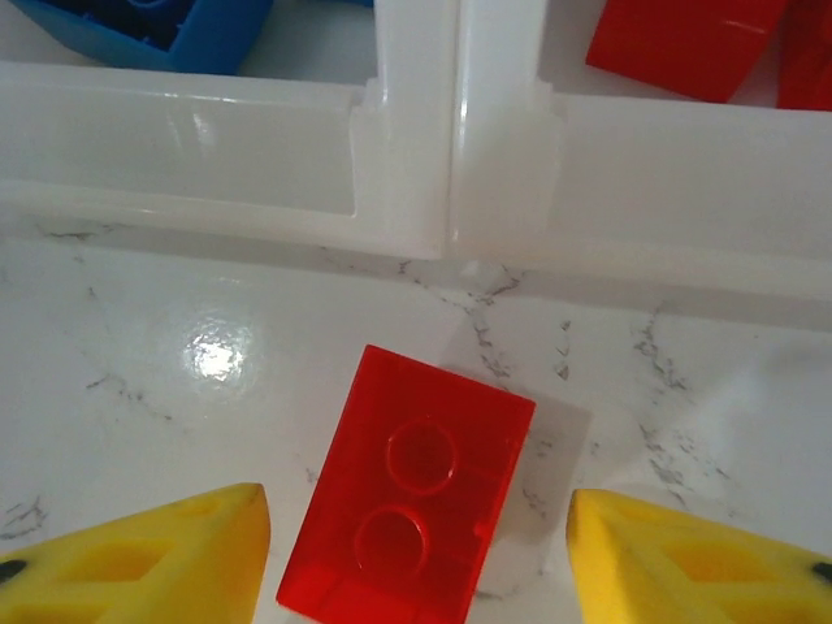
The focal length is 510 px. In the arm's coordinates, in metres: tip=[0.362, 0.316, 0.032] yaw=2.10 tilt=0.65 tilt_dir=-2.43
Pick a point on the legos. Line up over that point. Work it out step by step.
Legos: pixel (416, 514)
Where the gripper would land: (419, 513)
Error right in the picture ≈ 0.000 m
Error up in the picture ≈ 0.000 m
Picture right, in the arm's axes = (cos(yaw), sin(yaw)) = (cos(2.10), sin(2.10)) = (-0.505, 0.863)
Picture up, in the arm's axes = (-sin(yaw), cos(yaw)) = (-0.863, -0.505)
Move = error right * picture right + error up * picture up = 0.000 * (-0.505, 0.863) + 0.000 * (-0.863, -0.505) = (0.000, 0.000) m
Goal = tip + move = (0.362, 0.316) + (0.000, 0.000) = (0.362, 0.316) m
Distance to move = sqrt(0.000^2 + 0.000^2) = 0.000 m
Lined up already (within 0.02 m)? 0.000 < 0.02, so yes
